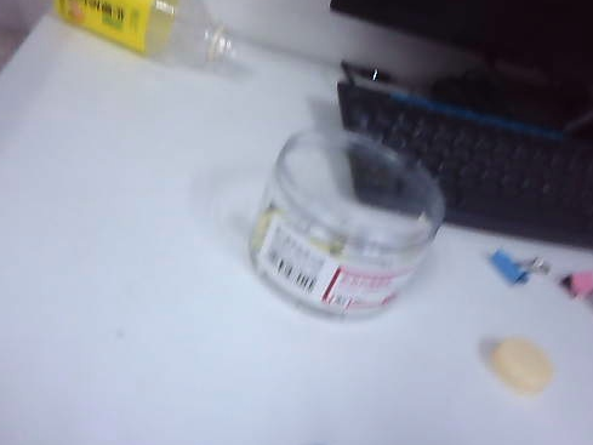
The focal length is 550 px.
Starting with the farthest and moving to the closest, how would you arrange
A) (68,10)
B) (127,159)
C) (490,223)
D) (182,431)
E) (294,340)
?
(68,10)
(490,223)
(127,159)
(294,340)
(182,431)

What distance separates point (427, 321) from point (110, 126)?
0.823ft

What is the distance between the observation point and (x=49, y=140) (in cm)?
35.5

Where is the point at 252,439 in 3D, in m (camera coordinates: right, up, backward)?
(-0.019, -0.096, -0.239)

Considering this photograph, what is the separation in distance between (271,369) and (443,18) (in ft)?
1.163

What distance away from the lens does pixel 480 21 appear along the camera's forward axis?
1.594 ft

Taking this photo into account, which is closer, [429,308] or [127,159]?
[429,308]

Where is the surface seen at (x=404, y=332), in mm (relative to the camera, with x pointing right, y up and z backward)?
(63, -64, -318)

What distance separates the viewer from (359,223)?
279mm

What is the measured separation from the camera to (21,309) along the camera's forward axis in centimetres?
25.4

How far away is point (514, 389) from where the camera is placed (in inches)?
12.19

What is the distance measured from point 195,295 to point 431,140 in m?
0.255

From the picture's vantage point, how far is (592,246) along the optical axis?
44.9 centimetres

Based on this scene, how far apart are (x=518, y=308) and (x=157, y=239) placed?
239 millimetres

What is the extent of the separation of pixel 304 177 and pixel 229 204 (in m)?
0.072

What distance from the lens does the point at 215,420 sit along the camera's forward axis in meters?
0.241

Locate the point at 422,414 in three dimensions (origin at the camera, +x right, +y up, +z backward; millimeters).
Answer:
(64, -97, -278)

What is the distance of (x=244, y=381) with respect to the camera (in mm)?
261

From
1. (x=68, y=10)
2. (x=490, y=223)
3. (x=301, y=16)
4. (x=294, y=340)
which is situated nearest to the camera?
(x=294, y=340)

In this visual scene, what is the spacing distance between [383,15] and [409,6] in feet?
0.071

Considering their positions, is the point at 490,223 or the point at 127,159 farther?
the point at 490,223

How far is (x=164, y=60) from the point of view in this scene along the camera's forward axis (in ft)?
1.588
